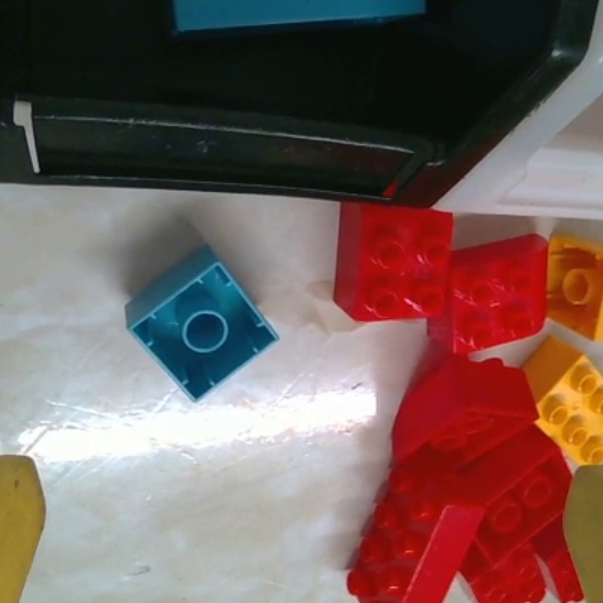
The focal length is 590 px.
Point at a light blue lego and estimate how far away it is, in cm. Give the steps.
Pixel: (192, 318)
Edge pixels: (161, 278), (233, 372)
Size in the image = sqrt((233 - 161)**2 + (372 - 278)**2) = 118 px
Physical size ~ 3.5 cm
Depth = focal length * physical size / size in the image = 590 * 3.5 / 118 = 17.5 cm
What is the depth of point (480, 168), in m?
0.151
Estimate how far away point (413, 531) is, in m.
0.215
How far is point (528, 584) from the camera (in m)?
0.248
